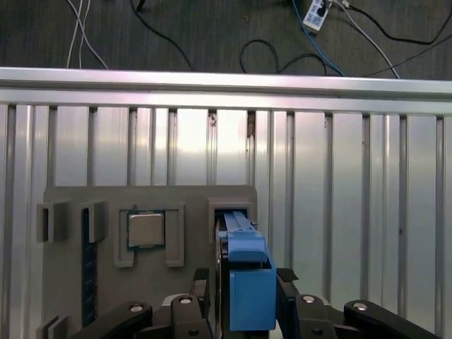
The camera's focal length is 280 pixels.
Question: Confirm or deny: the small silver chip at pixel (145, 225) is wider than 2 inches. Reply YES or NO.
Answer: NO.

